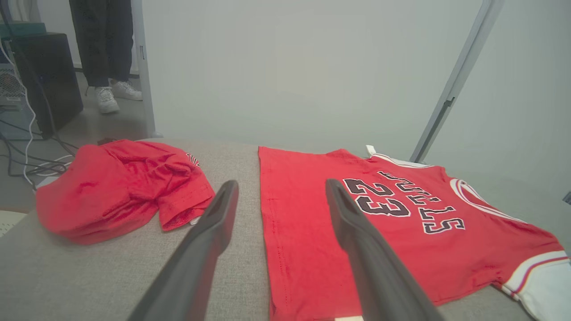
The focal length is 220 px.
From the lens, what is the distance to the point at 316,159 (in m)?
0.444

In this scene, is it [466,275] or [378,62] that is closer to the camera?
[466,275]

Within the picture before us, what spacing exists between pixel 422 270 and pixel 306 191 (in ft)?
0.551

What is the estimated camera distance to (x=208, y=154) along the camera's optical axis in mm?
404

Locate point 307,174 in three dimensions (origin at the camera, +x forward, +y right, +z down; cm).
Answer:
(38.1, 4.0, 3.5)

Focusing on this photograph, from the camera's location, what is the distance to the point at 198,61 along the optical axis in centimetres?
61.9

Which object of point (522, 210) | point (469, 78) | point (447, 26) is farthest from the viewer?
point (469, 78)

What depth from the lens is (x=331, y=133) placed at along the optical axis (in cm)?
77.3

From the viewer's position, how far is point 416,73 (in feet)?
2.299

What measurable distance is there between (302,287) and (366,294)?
6.50 inches

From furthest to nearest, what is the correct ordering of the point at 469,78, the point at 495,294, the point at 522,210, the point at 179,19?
1. the point at 469,78
2. the point at 179,19
3. the point at 522,210
4. the point at 495,294

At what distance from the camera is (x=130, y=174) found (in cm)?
27.6

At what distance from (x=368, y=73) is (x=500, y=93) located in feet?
1.644

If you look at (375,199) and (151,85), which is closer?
(375,199)

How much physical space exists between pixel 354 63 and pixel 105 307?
0.729m

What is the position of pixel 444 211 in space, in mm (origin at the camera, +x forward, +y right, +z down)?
(342, 252, 89)

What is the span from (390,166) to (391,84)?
371 millimetres

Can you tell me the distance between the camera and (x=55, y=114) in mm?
989

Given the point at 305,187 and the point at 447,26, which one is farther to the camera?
the point at 447,26

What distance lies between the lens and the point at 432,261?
0.826 feet

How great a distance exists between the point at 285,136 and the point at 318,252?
544 millimetres

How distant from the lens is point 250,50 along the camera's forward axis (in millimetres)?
616

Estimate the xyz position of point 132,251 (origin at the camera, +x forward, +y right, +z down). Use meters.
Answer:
(0.218, -0.152, 0.097)
